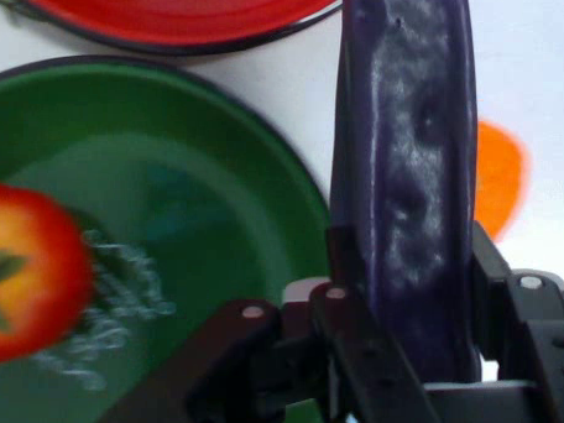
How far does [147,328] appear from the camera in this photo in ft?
1.117

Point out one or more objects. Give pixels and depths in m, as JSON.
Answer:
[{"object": "dark green plate", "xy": [187, 168], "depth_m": 0.339}, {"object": "orange fruit", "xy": [500, 173], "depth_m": 0.288}, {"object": "long purple eggplant", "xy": [406, 119], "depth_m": 0.169}]

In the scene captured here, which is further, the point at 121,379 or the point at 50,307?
the point at 121,379

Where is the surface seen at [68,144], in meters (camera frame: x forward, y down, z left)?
(0.339, -0.031, 0.096)

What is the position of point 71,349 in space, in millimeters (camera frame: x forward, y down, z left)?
(340, 62, 94)

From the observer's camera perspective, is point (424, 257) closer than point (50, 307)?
Yes

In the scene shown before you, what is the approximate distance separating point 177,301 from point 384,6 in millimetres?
205

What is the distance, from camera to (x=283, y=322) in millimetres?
152

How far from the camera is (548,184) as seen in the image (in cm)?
34.3

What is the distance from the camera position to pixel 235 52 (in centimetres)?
34.5

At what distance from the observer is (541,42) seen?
0.348 metres

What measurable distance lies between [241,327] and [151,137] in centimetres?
21.1

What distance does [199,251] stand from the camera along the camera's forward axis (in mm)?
341

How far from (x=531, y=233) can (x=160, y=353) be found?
0.176 m

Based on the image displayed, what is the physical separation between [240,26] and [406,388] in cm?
24.5

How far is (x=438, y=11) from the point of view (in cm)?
17.0

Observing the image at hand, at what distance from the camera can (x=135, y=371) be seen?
0.340 metres

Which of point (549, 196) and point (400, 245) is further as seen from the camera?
point (549, 196)
